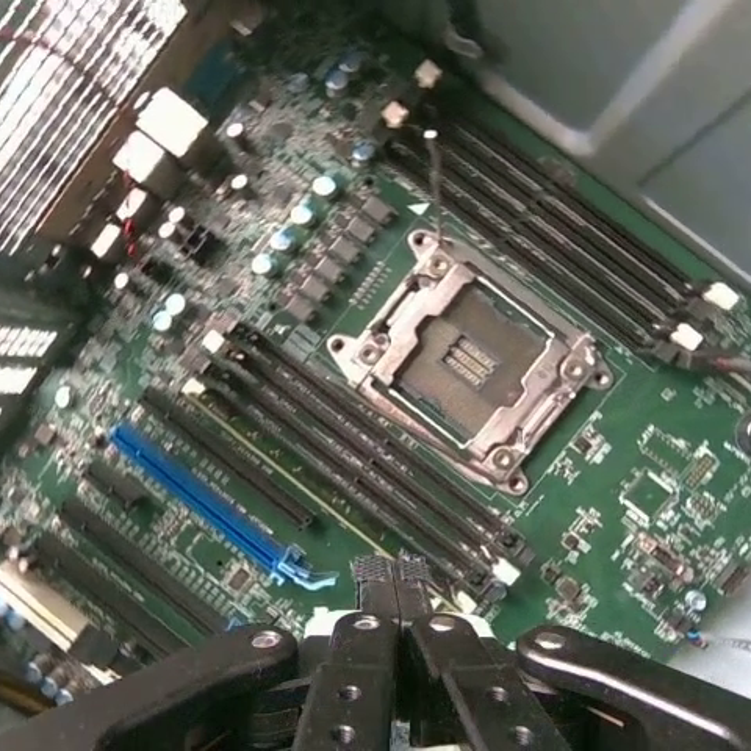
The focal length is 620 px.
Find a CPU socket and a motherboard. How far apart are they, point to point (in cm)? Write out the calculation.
CPU socket: at (467, 360), depth: about 26.0 cm
Motherboard: at (393, 335), depth: about 25.6 cm
Offset across the image: about 3.3 cm
Depth offset = 26.0 - 25.6 = 0.4 cm
Straight-line distance = sqrt(offset across the image^2 + depth offset^2) = sqrt(3.3^2 + 0.4^2) = 3.3 cm
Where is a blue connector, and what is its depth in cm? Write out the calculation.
Position in the image: (282, 562)
Opposite edges: (111, 436), (320, 588)
Apparent size = sqrt((320 - 111)^2 + (588 - 436)^2) = 258 px
Physical size: about 11.0 cm
Distance from the camera = focal length * physical size / apparent size = 620 * 11.0 / 258 = 26.4 cm
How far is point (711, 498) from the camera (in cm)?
25.5
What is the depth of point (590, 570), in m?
0.26
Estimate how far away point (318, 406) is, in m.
0.27
